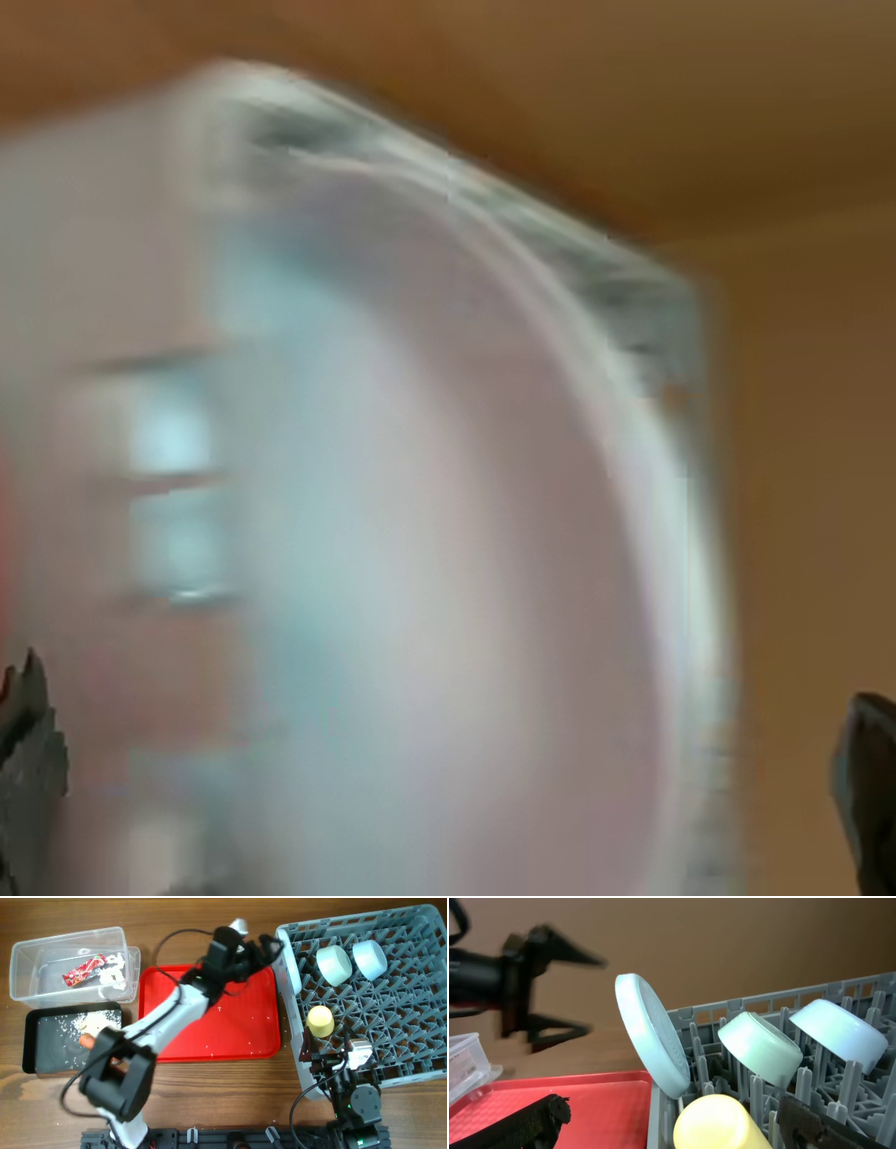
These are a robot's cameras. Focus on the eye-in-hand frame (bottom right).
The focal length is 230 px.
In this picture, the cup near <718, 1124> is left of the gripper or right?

Right

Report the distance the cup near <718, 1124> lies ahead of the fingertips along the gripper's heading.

38mm

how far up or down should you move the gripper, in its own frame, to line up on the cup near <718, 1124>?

Down 54mm

